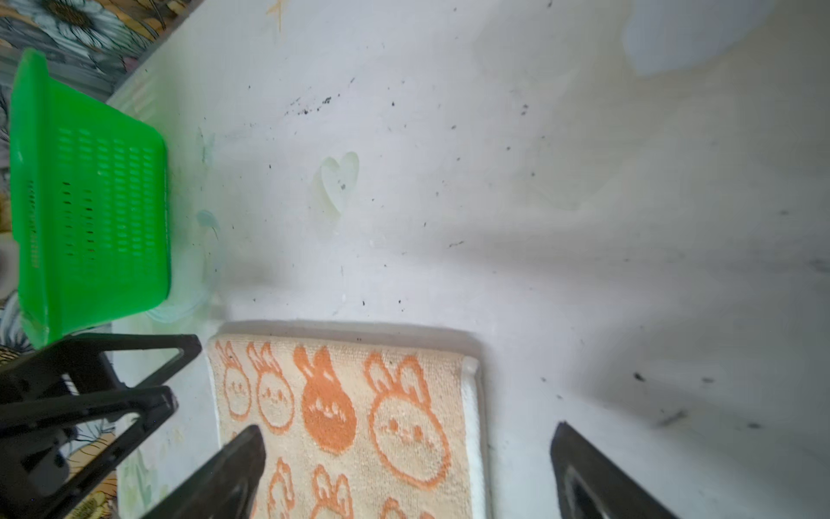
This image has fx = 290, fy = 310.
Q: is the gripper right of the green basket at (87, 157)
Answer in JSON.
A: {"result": true}
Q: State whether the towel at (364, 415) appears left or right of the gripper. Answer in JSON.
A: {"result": "left"}
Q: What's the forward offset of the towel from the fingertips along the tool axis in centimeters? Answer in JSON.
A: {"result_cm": 5.5}
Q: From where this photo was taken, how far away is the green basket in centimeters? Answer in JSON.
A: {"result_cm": 27.0}
